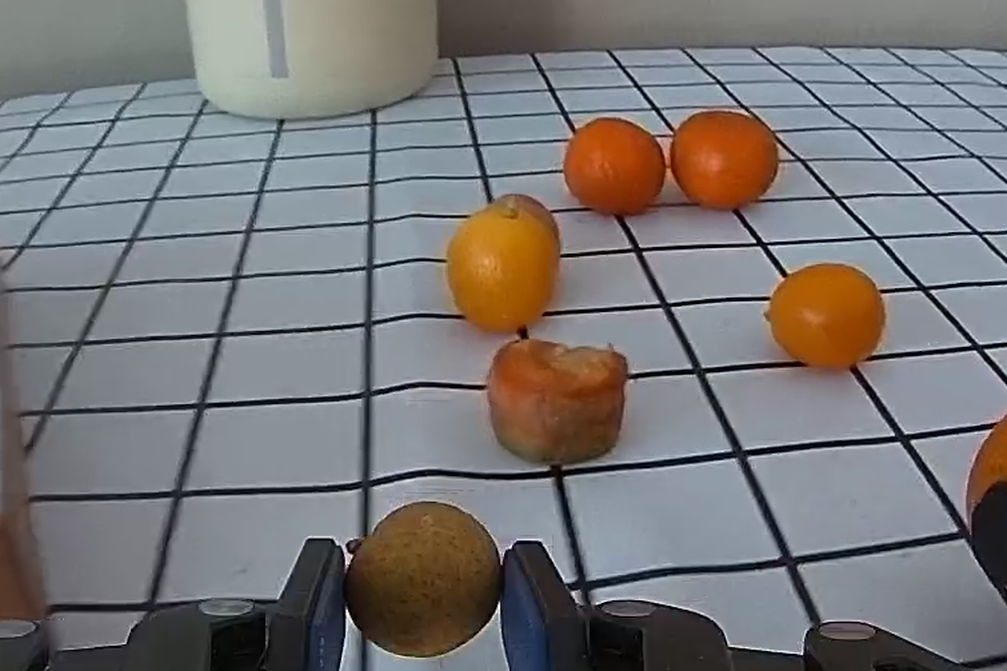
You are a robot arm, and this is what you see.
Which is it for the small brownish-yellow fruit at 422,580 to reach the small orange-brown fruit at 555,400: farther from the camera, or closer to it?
farther
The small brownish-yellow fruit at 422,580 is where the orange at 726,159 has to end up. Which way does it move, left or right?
left
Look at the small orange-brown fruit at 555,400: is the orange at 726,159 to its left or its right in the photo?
right
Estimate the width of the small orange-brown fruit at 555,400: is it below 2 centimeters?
no
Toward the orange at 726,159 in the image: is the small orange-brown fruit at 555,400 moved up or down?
up
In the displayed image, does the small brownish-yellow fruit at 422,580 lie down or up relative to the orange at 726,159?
down
